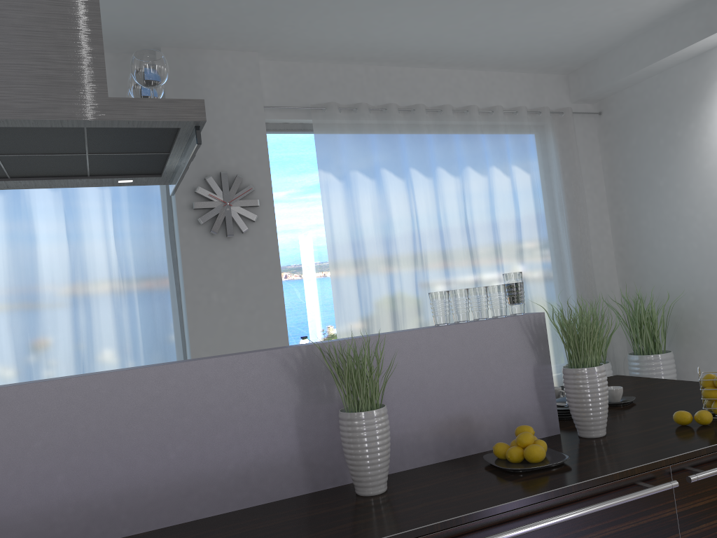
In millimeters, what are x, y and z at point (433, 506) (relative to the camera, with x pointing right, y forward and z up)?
(198, 1645, -630)

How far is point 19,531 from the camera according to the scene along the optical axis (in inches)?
62.8

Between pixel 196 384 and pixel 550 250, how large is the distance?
4890 millimetres

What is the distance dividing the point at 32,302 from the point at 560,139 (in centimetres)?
495

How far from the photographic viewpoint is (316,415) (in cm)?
193

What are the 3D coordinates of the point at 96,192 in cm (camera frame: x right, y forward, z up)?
(-189, 448, 55)

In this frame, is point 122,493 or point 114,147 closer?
point 122,493

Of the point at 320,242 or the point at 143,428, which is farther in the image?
the point at 320,242

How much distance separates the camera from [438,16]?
4.72 meters

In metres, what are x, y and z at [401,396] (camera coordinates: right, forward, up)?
(0.14, 2.04, -0.42)

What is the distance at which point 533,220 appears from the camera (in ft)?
19.6

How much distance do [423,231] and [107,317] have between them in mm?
2698

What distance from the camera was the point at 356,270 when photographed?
5.19 m

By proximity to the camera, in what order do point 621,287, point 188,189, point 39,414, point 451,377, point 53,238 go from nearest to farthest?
1. point 39,414
2. point 451,377
3. point 53,238
4. point 188,189
5. point 621,287

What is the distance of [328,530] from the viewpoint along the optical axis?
1.56 m

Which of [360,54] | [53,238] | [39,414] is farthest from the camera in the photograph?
[360,54]

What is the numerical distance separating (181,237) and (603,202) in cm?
429

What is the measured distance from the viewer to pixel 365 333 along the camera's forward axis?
517 cm

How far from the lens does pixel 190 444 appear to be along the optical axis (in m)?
1.77

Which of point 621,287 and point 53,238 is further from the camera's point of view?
point 621,287

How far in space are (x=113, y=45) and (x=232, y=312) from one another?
2.16m

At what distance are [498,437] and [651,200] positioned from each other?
15.1 feet

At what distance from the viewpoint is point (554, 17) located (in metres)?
4.97
